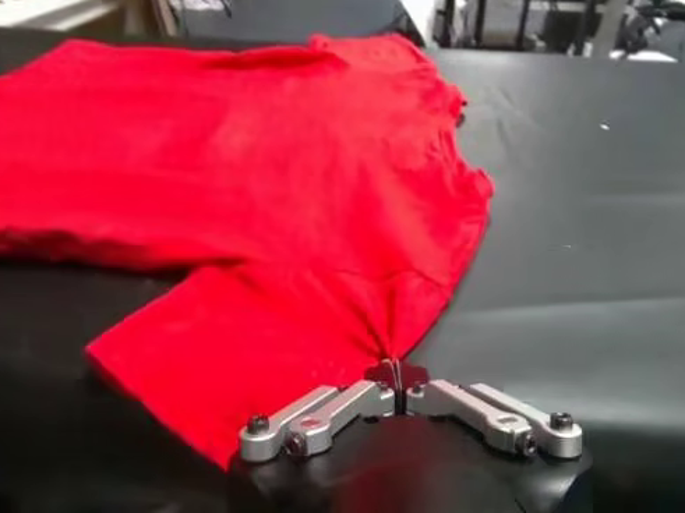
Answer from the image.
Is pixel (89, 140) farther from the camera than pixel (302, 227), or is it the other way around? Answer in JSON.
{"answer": "pixel (89, 140)"}
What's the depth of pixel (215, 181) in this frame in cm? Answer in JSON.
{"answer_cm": 35.3}
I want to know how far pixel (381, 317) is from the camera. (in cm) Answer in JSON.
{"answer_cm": 25.0}
